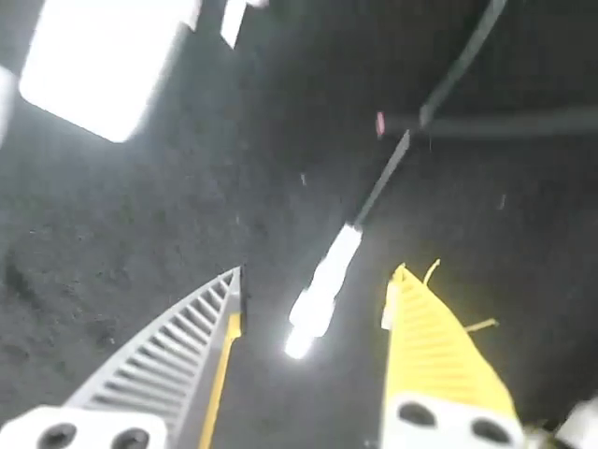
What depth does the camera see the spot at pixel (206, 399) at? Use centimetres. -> 8.9 centimetres.
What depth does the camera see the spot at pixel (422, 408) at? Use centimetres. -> 7.6 centimetres.
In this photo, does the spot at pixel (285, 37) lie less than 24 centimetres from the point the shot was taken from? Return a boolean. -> True
